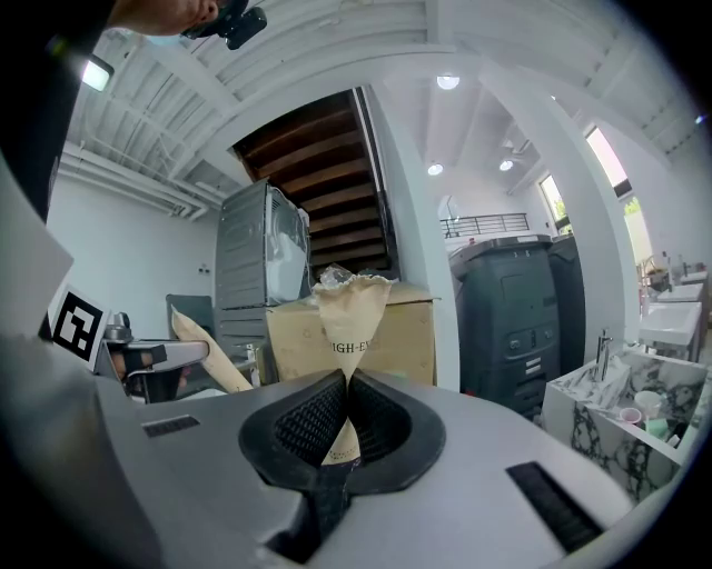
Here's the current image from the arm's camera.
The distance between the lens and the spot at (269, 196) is 943 mm.
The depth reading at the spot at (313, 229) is 2012 mm.
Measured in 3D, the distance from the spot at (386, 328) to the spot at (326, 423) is 347 mm.
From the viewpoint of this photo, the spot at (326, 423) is 79 mm away.
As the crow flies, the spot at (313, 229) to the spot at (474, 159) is 3376 mm.
